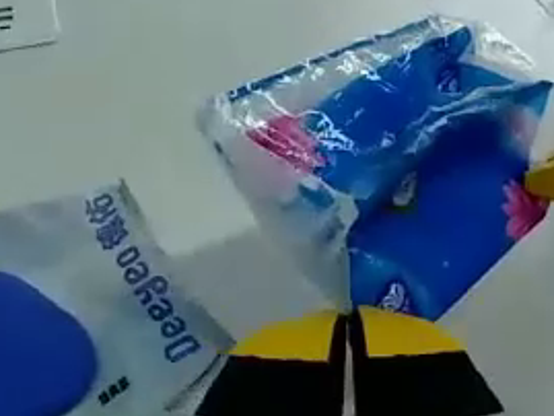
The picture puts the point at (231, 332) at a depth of 21.1 cm.
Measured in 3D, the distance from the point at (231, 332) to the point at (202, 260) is 4.0 cm.
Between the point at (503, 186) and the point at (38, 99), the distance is 25.5 cm.
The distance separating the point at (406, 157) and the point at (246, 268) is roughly 11.6 cm.
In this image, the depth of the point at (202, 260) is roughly 22.4 cm.
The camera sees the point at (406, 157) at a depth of 14.5 cm.
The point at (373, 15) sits 40.4 cm from the camera.
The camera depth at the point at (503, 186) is 16.8 cm.
